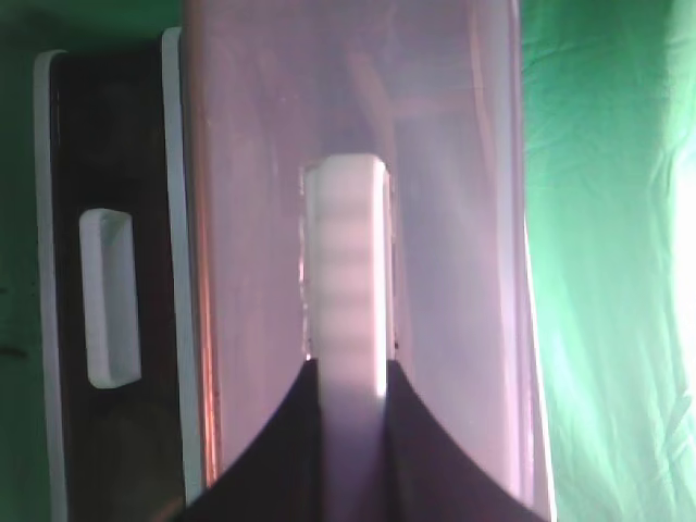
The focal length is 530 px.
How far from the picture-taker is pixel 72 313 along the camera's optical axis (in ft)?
1.086

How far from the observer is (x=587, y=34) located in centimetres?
48.6

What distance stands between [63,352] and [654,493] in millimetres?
497

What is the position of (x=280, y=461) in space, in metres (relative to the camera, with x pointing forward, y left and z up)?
(0.077, 0.010, -0.032)

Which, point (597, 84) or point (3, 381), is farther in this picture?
point (597, 84)

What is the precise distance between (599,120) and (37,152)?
1.470ft

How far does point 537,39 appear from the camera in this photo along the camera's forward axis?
49.1 cm

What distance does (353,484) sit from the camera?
9.4 cm

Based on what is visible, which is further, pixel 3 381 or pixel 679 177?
pixel 679 177

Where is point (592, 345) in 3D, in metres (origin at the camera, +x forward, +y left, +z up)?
(0.475, -0.213, -0.092)

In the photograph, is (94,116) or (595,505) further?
(595,505)

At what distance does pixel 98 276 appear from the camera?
31.4 centimetres

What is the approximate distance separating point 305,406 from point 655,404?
47.7 cm

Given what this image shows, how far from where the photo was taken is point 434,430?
8.7 cm

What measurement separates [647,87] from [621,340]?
225mm

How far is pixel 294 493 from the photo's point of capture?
6.9cm

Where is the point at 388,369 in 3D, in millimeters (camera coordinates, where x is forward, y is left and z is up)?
(107, -8, -26)

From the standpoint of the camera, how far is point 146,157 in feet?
1.079

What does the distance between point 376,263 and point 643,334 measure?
1.483 feet

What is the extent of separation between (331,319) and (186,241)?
0.799ft

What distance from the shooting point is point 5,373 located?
32.1cm
